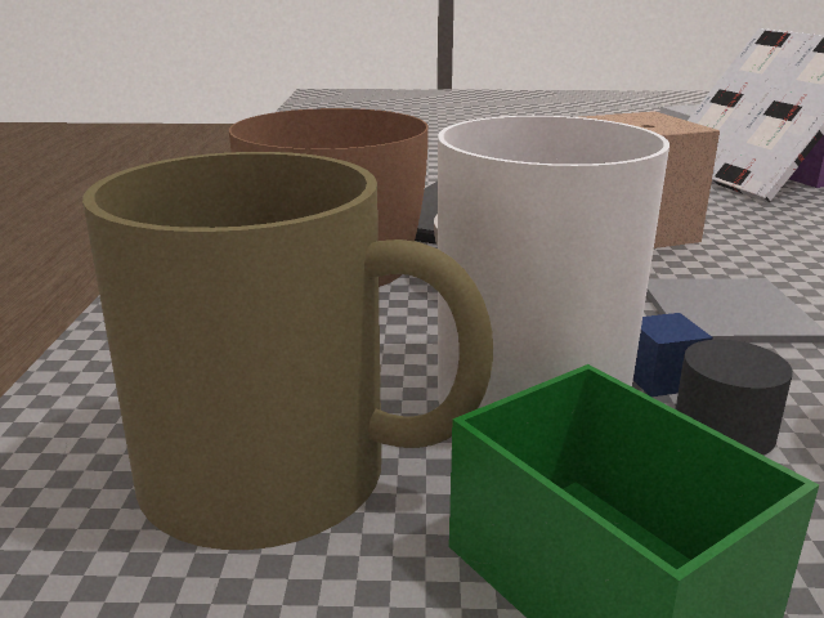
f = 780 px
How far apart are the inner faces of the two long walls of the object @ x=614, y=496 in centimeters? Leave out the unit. 4.9
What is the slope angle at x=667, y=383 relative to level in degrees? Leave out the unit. 90
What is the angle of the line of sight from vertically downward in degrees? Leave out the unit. 65
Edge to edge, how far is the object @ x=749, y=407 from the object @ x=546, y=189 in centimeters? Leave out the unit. 1.6
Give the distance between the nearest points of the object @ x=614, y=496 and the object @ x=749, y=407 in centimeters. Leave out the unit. 5.0
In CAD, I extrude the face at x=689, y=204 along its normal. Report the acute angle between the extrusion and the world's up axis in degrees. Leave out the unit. 90
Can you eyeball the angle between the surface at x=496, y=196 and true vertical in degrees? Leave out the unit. 1
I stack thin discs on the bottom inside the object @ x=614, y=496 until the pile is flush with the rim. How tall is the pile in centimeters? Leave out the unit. 4.3
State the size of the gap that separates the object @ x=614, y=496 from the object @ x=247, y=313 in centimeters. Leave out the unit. 0.8
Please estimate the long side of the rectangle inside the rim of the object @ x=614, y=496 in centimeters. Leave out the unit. 7.0
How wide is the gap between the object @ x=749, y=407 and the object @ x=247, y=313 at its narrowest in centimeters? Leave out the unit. 8.5
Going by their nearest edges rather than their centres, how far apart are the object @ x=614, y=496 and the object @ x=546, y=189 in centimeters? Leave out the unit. 1.8
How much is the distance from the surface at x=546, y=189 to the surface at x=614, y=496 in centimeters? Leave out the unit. 9.8
